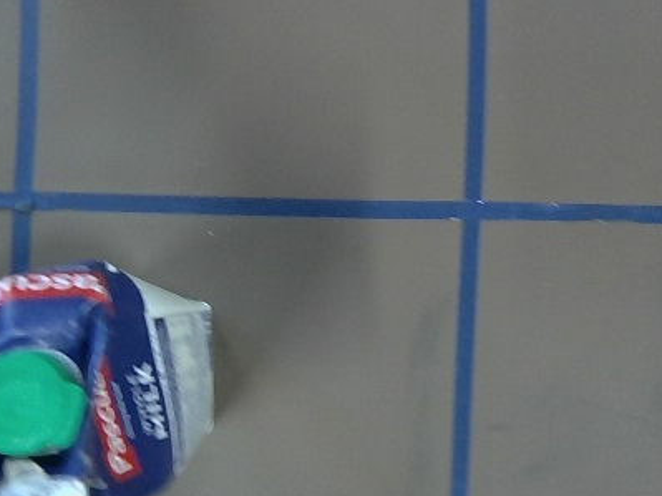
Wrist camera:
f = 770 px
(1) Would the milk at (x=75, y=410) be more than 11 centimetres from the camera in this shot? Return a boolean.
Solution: True
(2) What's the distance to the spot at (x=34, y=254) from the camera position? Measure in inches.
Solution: 16 inches or so.
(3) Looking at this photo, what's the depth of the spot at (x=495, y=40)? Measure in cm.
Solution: It's roughly 43 centimetres from the lens.
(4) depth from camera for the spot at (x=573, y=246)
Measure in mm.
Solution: Looks like 424 millimetres.
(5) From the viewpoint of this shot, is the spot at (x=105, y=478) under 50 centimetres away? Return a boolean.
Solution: True
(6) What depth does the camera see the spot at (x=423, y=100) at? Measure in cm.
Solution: I'd say 43 centimetres.
